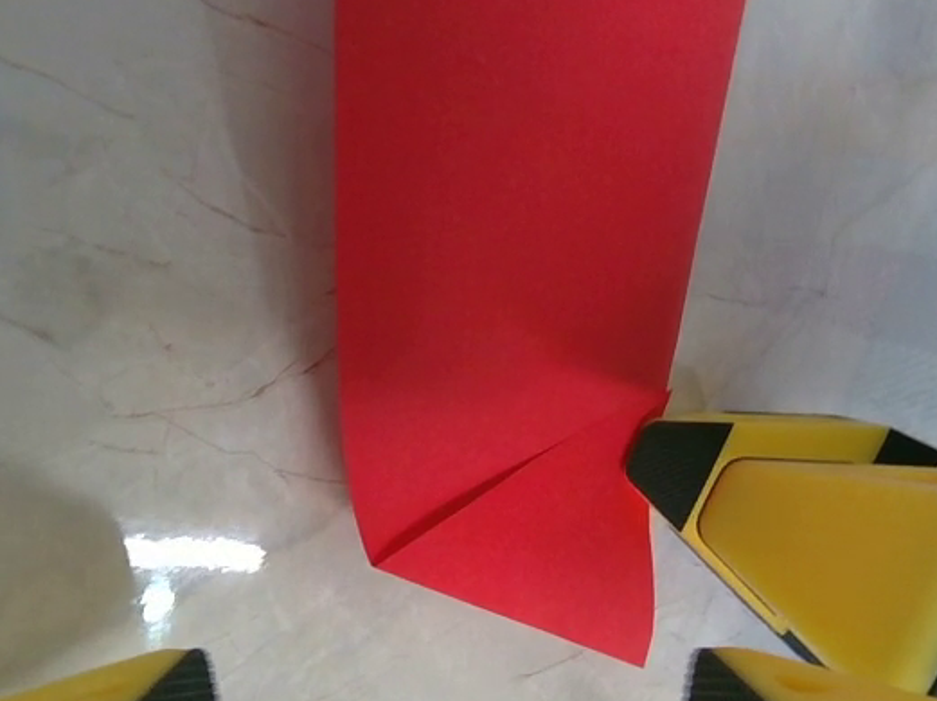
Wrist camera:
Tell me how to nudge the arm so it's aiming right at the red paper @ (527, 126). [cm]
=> 1.3 cm right and 6.5 cm up, then it's aligned.
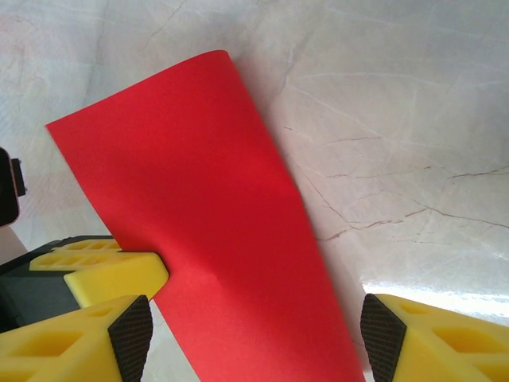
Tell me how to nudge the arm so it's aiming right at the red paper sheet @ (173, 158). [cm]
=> 3.8 cm left and 2.1 cm up, then it's aligned.
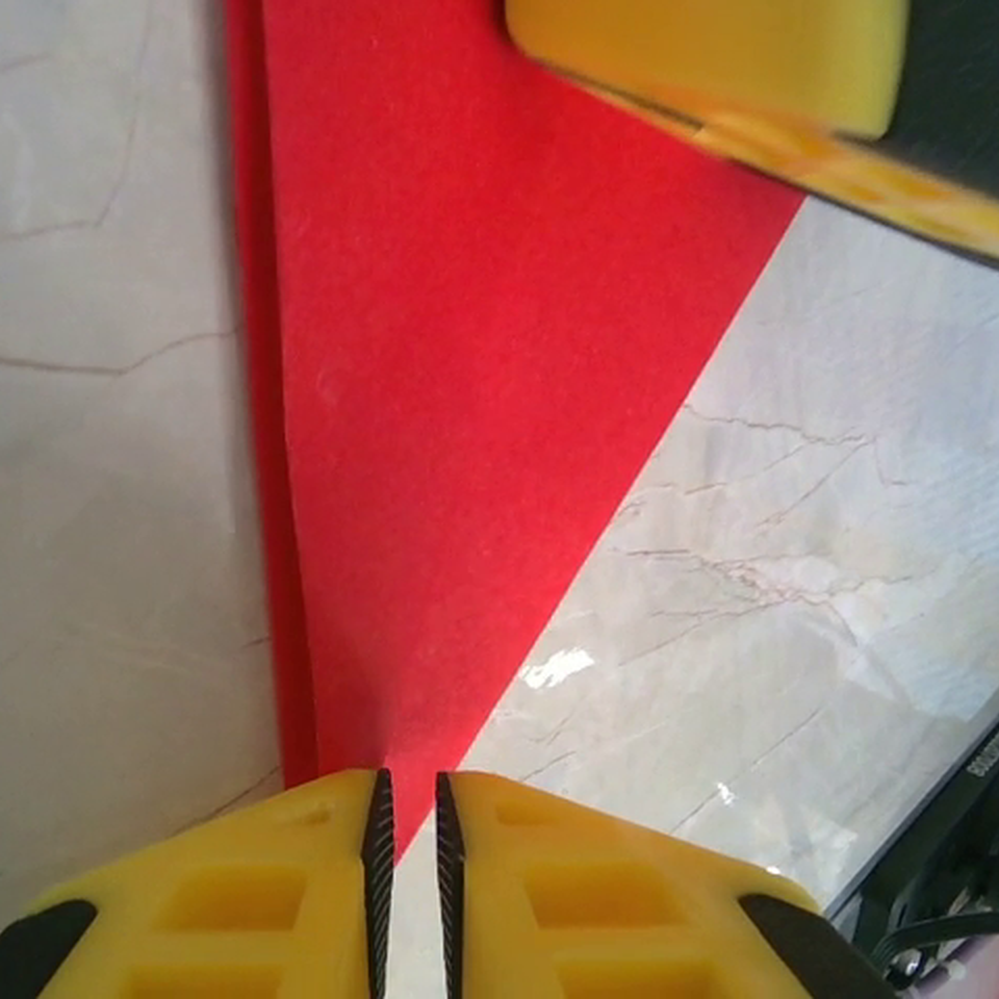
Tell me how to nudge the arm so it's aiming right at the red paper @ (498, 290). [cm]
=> 0.9 cm right and 5.4 cm up, then it's aligned.
